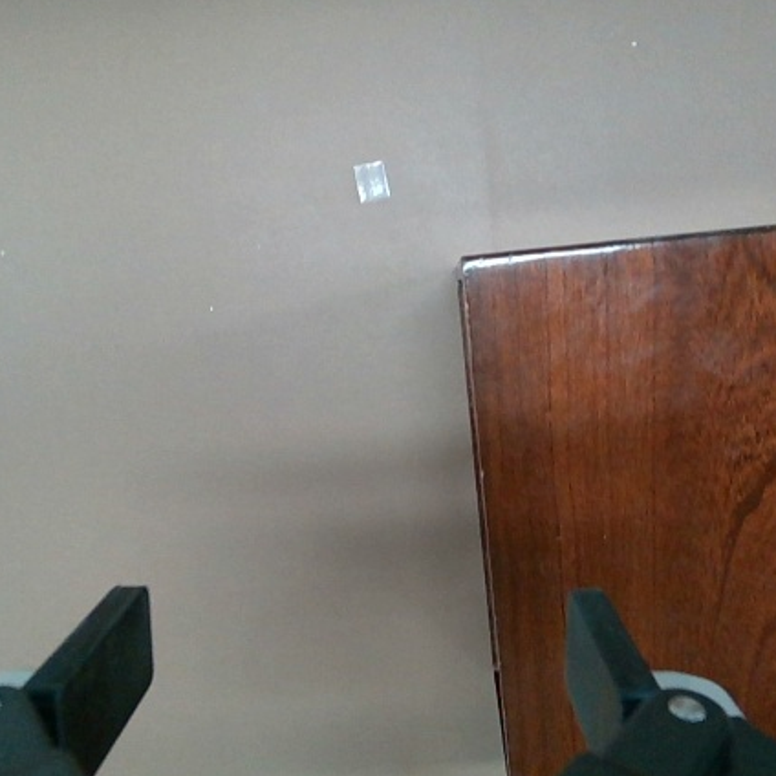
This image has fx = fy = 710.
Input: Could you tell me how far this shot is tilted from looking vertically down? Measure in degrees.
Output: roughly 9 degrees
